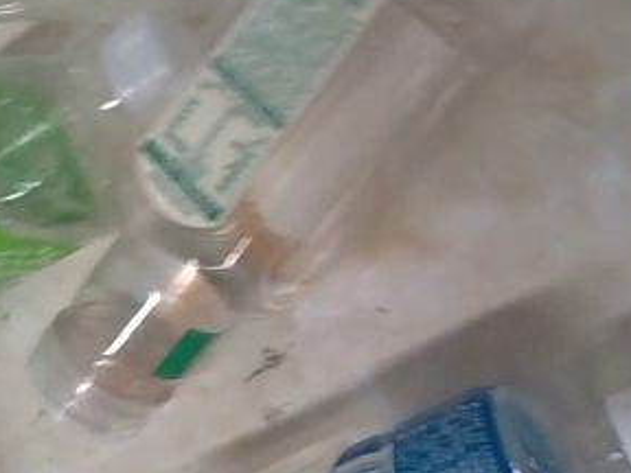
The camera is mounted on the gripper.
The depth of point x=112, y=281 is 245 mm.
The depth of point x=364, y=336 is 257 mm.
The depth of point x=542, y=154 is 239 mm.
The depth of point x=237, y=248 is 214 mm.
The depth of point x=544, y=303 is 236 mm.
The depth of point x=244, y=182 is 210 mm.
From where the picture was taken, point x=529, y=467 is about 182 mm away.
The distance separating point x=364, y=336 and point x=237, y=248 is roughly 61 mm.
